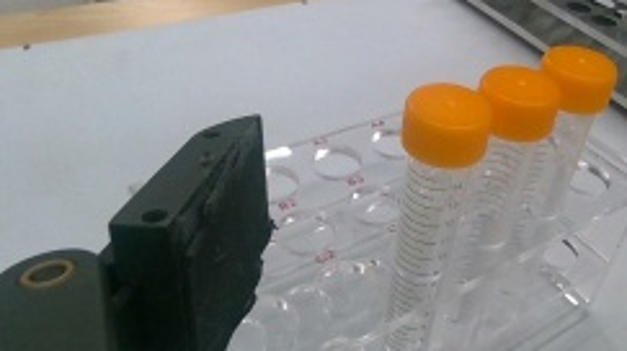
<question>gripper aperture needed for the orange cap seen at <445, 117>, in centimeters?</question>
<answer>1.9 cm</answer>
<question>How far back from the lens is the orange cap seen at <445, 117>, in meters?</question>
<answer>0.126 m</answer>
